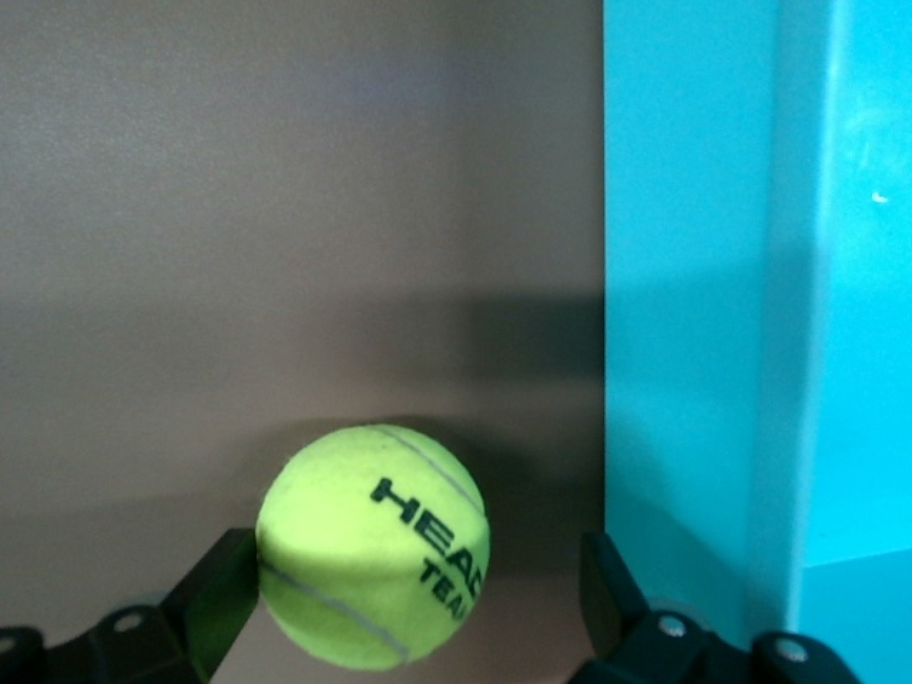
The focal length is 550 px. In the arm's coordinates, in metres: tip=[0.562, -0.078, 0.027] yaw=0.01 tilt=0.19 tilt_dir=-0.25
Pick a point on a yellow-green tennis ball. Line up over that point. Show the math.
Yellow-green tennis ball: pixel (374, 549)
Going straight down, the gripper lands at: (423, 544)
Offset right in the image ≈ -0.015 m
Offset up in the image ≈ 0.015 m
Image right, in the arm's axes = (cos(yaw), sin(yaw)) = (cos(0.01), sin(0.01)) = (1.000, 0.010)
Image up, in the arm's axes = (-sin(yaw), cos(yaw)) = (-0.010, 1.000)
Move = offset right × image right + offset up × image up = -0.015 × (1.000, 0.010) + 0.015 × (-0.010, 1.000) = (-0.015, 0.015) m
Target = tip + move = (0.562, -0.078) + (-0.015, 0.015) = (0.547, -0.063) m
Distance to move = √((-0.015)² + 0.015²) = 0.021 m
Lined up already (within 0.02 m)? 0.021 ≥ 0.02, so no
